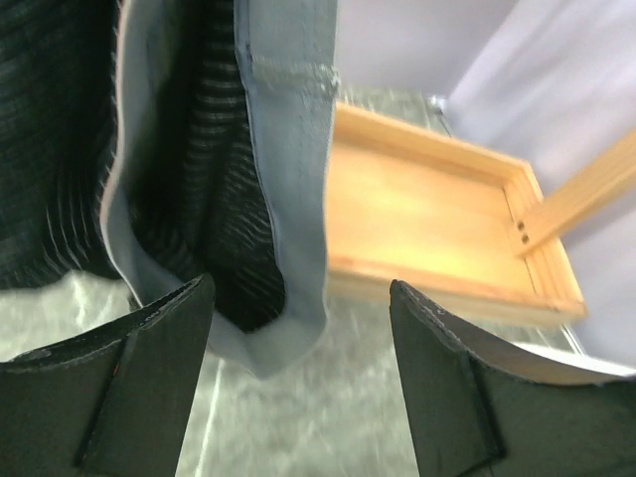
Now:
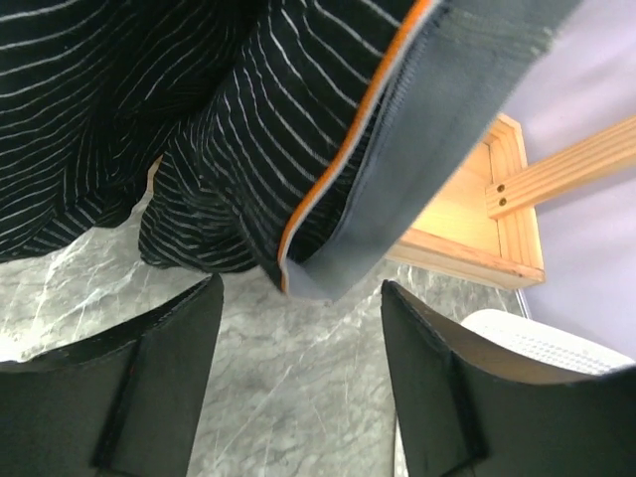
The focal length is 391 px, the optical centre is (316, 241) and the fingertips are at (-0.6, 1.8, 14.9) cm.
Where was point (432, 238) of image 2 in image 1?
[448, 279]
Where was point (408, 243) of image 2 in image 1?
[421, 286]
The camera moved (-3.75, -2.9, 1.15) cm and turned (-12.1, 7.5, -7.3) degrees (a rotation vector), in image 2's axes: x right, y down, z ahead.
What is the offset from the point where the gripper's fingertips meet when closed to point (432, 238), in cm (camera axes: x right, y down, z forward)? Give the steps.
Match in image 1: (448, 279)
Lens distortion: small
Corrected for the turn = (448, 279) rotated by (12.1, -7.5, 7.3) degrees = (392, 209)
Parallax in x = 392 - 432 = -40 px
Pixels from centre = 392 - 316 = 76 px
Depth = (focal length * move right - pixels from centre * move ahead) / parallax = (391 * (-3.75) - 76 * 1.15) / (-40) = (-1466.25 - 87.4) / (-40) = -1553.65 / (-40) = 38.8 cm
Right of the camera: about 11.6 cm
Down from the camera: about -0.2 cm
From the fingertips = (right, down, depth) - fingertips = (11.6, -0.2, 38.8) - (-0.6, 1.8, 14.9) = (12.2, -2.0, 23.9) cm
Is that point where the fingertips would close? no
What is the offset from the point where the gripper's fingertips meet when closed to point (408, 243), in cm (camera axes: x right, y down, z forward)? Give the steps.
Match in image 1: (421, 286)
Lens distortion: small
Corrected for the turn = (421, 286) rotated by (12.1, -7.5, 7.3) degrees = (366, 213)
Parallax in x = 366 - 408 = -42 px
Pixels from centre = 366 - 316 = 50 px
Depth = (focal length * move right - pixels from centre * move ahead) / parallax = (391 * (-3.75) - 50 * 1.15) / (-42) = (-1466.25 - 57.5) / (-42) = -1523.75 / (-42) = 36.3 cm
Right of the camera = (x - centre x) * depth / focal length = (408 - 316) * 36.3 / 391 = 8.5 cm
Down from the camera = (y - centre y) * depth / focal length = (243 - 241) * 36.3 / 391 = 0.2 cm
From the fingertips = (right, down, depth) - fingertips = (8.5, 0.2, 36.3) - (-0.6, 1.8, 14.9) = (9.1, -1.6, 21.4) cm
Is that point where the fingertips would close? no
